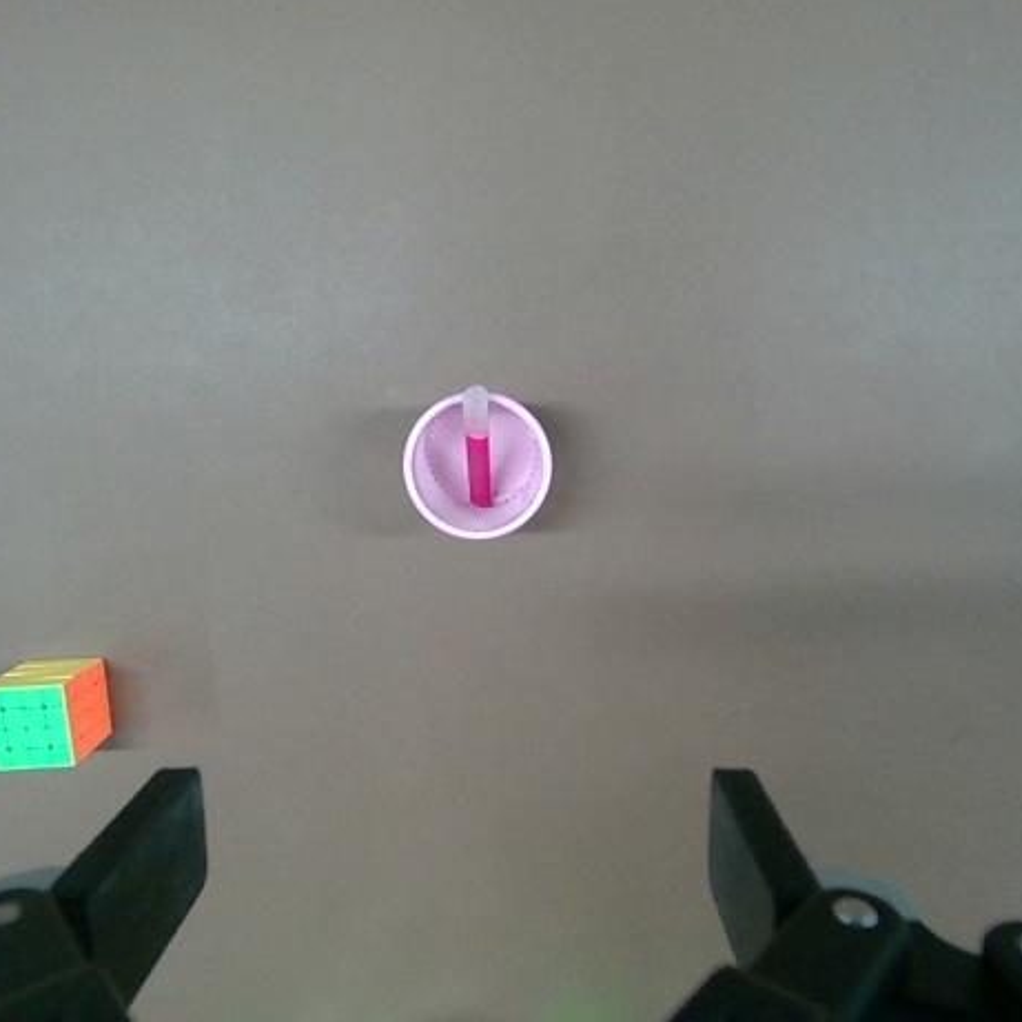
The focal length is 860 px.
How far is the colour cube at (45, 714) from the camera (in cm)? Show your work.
Real size ≈ 7.4 cm
Edges: (40, 662), (51, 766)
Size in the image = √((51 − 40)² + (766 − 662)²) = 105 px
Distance = focal length × real size ÷ size in the image = 860 × 7.4 ÷ 105 = 60.6 cm
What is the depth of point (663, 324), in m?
0.60
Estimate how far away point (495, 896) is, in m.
0.67
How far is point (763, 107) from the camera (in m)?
0.58
